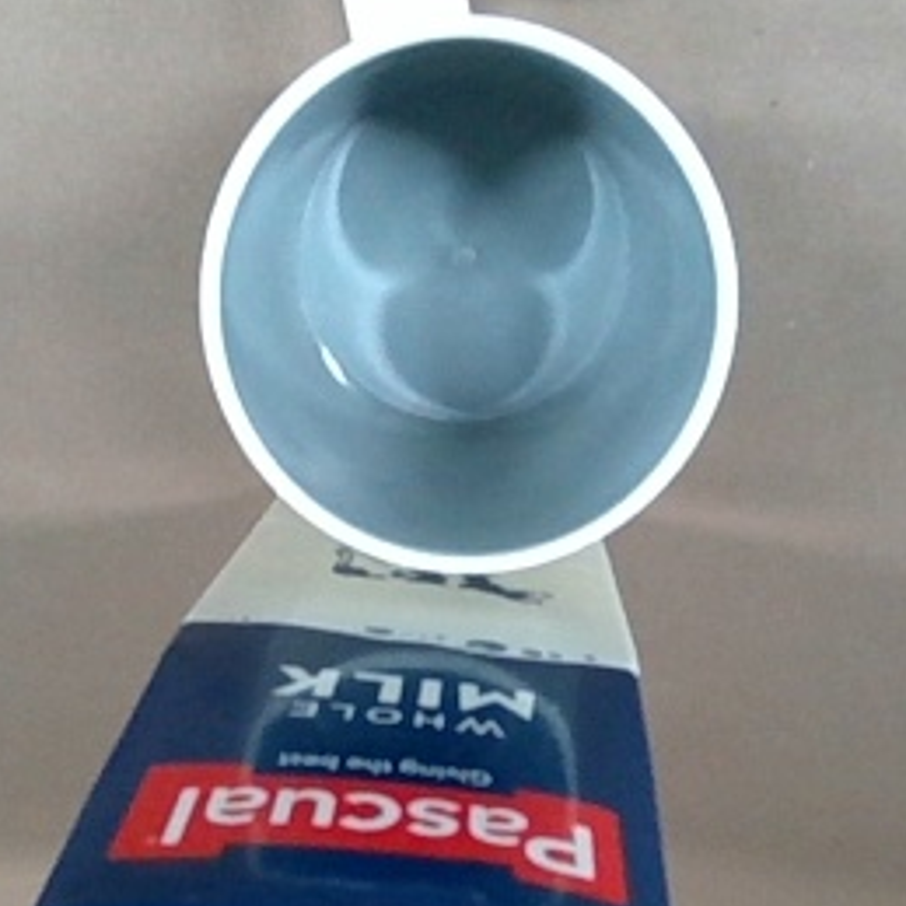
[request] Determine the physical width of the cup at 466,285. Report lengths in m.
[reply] 0.078
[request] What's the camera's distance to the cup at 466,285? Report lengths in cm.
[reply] 29.5
